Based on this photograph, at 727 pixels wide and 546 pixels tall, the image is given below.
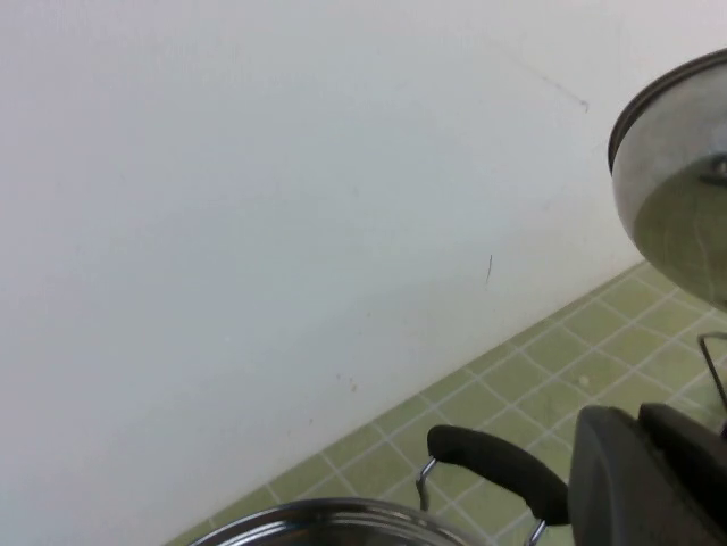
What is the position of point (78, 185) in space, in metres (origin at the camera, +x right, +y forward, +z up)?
(-0.155, 0.382, 0.053)

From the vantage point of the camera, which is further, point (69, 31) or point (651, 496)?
point (69, 31)

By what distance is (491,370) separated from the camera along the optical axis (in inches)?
25.40

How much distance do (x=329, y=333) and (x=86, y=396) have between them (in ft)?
0.592

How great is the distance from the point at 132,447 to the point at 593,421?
446 millimetres

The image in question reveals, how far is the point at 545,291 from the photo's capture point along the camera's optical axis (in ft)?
2.171

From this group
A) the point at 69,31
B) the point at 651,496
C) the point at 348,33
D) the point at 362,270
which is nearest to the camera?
the point at 651,496

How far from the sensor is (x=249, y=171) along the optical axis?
432mm

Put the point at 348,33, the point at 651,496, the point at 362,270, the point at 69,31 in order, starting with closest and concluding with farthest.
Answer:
1. the point at 651,496
2. the point at 69,31
3. the point at 348,33
4. the point at 362,270

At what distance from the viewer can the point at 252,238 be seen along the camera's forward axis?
1.508ft

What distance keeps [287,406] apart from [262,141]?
0.222 meters

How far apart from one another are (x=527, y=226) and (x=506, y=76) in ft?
0.470

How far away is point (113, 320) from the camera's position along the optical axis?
0.437 m

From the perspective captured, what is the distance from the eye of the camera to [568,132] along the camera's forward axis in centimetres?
57.6

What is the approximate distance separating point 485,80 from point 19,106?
12.32 inches

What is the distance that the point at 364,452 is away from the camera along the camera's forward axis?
59.5 centimetres

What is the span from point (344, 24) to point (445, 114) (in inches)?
4.54

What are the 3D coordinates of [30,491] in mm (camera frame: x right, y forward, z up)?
(-224, 471, -143)

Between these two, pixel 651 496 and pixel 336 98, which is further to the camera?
pixel 336 98

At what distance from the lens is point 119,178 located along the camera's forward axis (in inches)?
15.43

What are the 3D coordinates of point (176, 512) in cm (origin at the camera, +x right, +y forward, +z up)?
(-14.1, 53.7, -17.9)

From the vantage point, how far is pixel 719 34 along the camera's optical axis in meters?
0.618
